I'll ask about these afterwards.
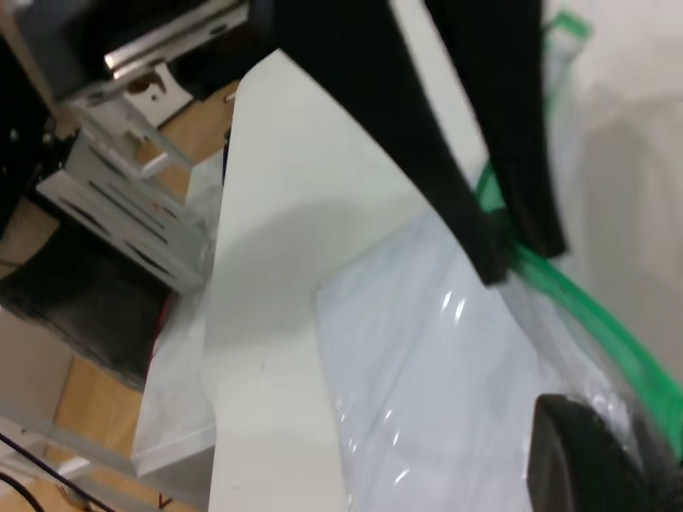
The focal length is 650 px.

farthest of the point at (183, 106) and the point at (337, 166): point at (183, 106)
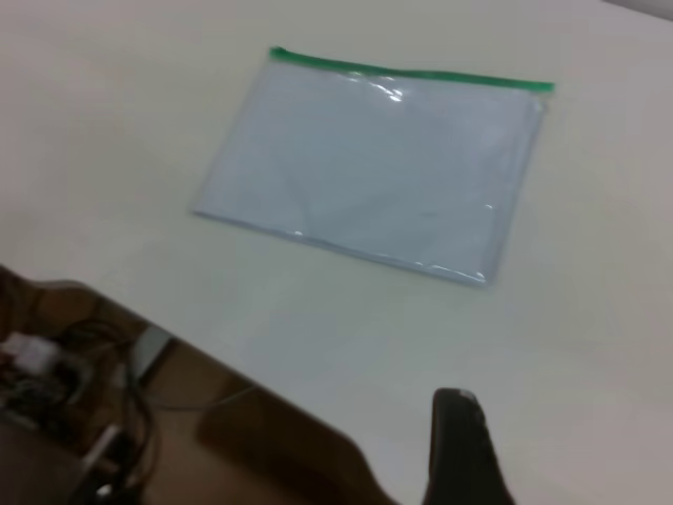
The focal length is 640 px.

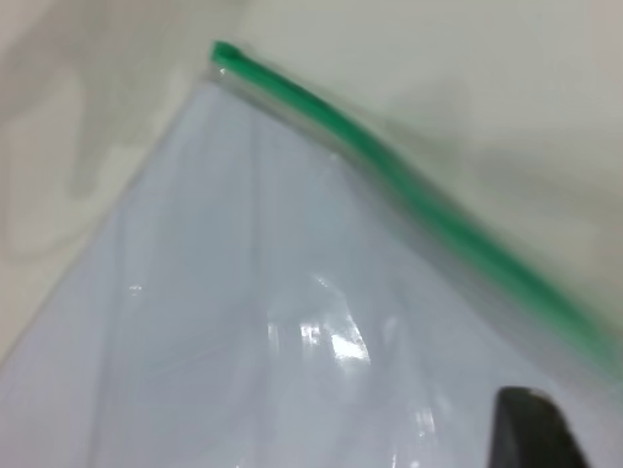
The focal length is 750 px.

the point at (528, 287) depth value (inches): 9.4
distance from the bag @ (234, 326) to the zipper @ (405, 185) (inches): 3.6
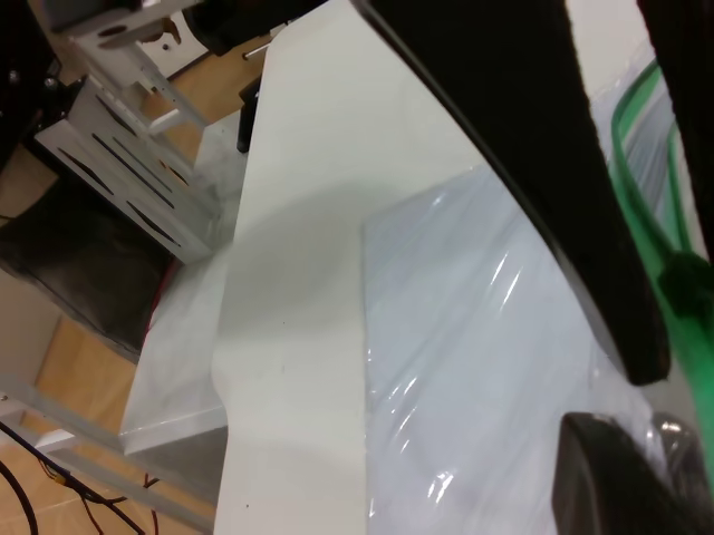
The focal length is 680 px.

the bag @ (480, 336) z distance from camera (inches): 12.7
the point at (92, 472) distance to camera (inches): 38.4
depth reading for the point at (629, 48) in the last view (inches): 14.6
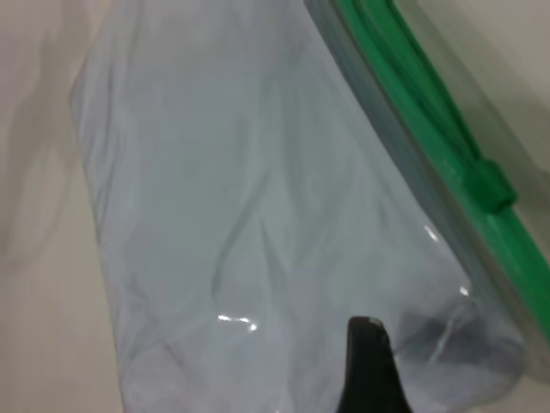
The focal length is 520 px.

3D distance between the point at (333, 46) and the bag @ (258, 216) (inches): 2.9
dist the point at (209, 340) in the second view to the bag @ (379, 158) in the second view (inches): 9.7
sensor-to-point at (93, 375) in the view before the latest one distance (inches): 75.6
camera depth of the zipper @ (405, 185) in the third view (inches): 11.0
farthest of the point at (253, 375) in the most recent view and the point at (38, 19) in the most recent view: point at (38, 19) in the most recent view
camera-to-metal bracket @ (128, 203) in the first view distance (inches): 42.8
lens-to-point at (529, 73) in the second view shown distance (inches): 26.5
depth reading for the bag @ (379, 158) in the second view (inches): 25.7
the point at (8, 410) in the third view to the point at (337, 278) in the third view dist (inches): 7.8
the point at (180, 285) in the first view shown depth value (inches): 45.9
